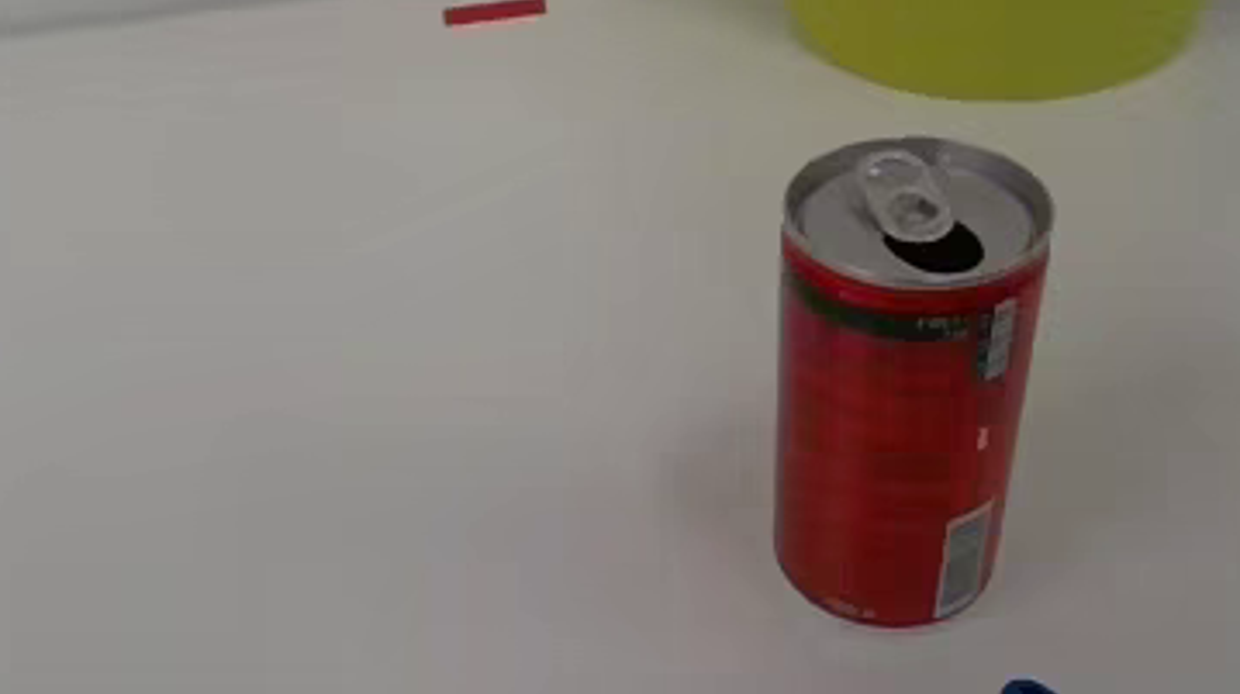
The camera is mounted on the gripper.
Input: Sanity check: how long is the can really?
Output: 109 millimetres
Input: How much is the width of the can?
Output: 49 millimetres
